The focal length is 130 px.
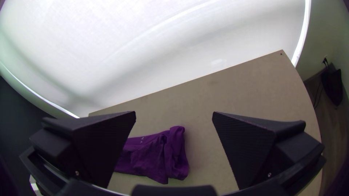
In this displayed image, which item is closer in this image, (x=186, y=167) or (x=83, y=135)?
(x=83, y=135)

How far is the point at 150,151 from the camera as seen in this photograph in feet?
1.171

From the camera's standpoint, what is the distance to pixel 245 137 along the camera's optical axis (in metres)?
0.059

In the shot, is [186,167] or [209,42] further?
[209,42]

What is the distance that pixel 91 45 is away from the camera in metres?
0.388

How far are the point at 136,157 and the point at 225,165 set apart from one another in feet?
1.005

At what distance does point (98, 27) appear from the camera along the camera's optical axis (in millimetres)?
335

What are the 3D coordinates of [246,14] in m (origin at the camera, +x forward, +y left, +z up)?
(0.334, -0.248, 0.237)

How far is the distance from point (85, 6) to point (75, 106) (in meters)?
0.899

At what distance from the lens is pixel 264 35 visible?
39.6 cm

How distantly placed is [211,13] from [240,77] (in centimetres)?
23.0

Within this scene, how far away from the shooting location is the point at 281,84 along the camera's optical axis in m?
0.287

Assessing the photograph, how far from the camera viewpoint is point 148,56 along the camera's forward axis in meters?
0.476

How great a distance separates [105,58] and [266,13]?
662mm

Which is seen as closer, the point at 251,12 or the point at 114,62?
the point at 251,12

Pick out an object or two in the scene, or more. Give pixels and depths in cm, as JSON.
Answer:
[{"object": "t-shirt", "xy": [149, 159], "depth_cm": 36.2}]

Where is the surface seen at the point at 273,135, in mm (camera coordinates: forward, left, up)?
(39, -43, -23)

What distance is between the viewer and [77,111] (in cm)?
86.8
